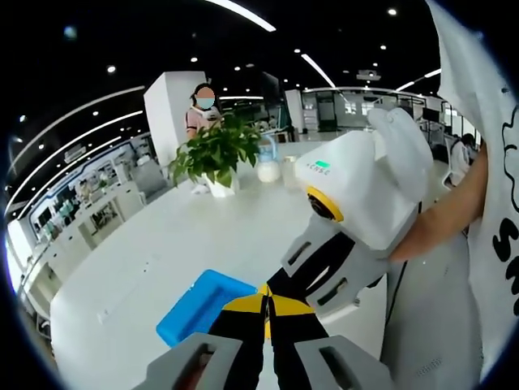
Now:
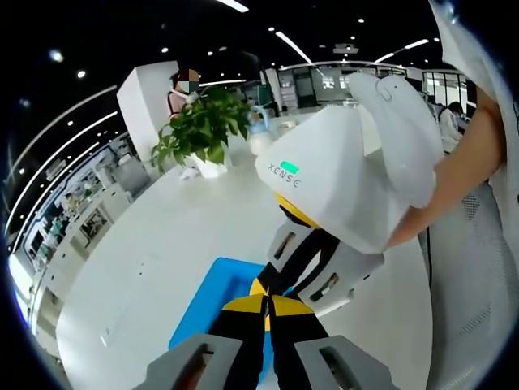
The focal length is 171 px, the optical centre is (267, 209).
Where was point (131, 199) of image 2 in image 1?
[145, 201]
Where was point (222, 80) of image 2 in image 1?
[247, 96]
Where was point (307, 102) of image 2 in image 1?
[328, 127]
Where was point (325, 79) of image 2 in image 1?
[348, 104]
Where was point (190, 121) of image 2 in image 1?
[205, 145]
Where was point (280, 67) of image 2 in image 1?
[305, 89]
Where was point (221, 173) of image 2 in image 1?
[229, 195]
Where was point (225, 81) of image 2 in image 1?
[250, 97]
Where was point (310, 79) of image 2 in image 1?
[332, 103]
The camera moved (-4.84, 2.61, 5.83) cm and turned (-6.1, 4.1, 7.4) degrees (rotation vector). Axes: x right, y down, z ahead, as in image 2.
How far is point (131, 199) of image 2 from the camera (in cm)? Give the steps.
Same point in image 1: (145, 201)
Lens distortion: too large to triangulate
Depth ~ 163.5 cm
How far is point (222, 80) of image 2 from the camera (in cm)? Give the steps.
Same point in image 1: (247, 96)
Lens distortion: too large to triangulate
Depth ~ 393.6 cm
